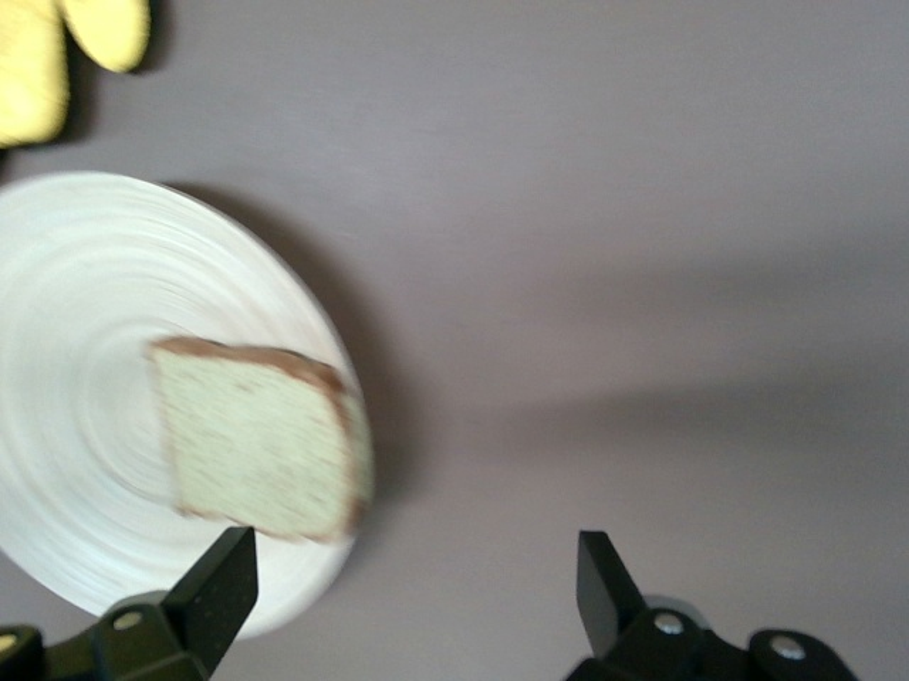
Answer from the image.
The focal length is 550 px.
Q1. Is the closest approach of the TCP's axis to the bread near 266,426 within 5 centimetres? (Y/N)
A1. N

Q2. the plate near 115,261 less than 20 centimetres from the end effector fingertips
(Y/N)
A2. N

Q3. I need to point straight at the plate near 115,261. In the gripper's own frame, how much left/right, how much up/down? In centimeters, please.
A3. left 18.9 centimetres; up 8.9 centimetres

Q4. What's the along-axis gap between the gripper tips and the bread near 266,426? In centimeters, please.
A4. 14.1 centimetres

